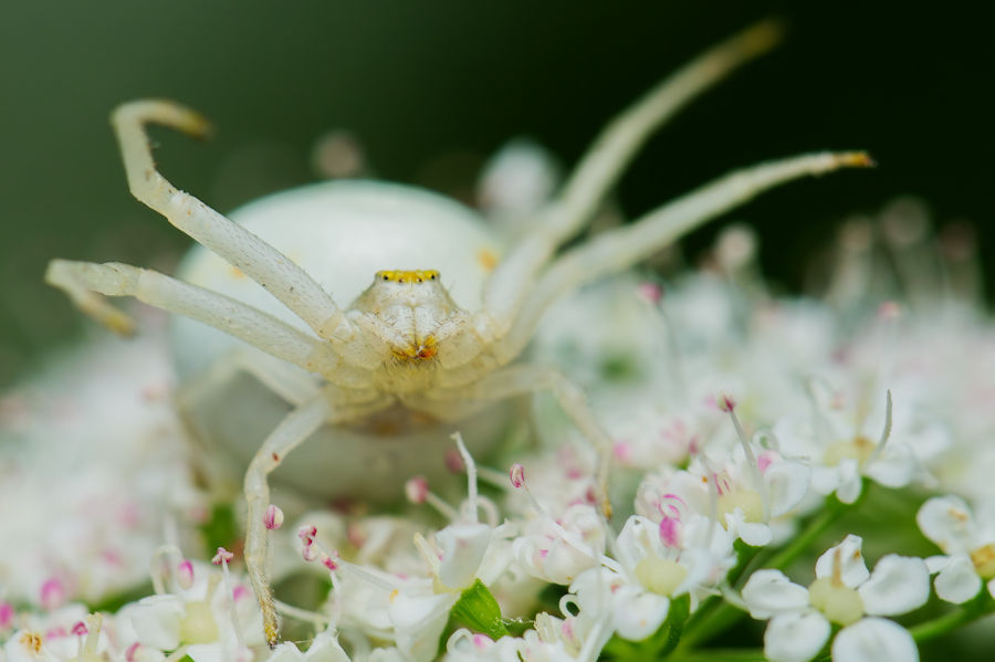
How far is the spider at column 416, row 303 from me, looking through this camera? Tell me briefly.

44 millimeters, roughly.

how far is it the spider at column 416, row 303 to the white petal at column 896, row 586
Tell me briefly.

Around 13 millimeters.

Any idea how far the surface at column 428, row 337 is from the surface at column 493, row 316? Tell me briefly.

3 millimeters

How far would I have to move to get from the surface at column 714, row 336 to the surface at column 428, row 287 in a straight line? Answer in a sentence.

I'd say 17 millimeters.

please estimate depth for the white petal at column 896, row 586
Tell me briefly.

40 millimeters or so.

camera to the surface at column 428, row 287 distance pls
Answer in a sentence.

It's 45 millimeters away.

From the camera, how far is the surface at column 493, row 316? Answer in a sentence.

It's roughly 46 millimeters from the lens.

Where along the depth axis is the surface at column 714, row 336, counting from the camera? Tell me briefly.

Looks like 59 millimeters.

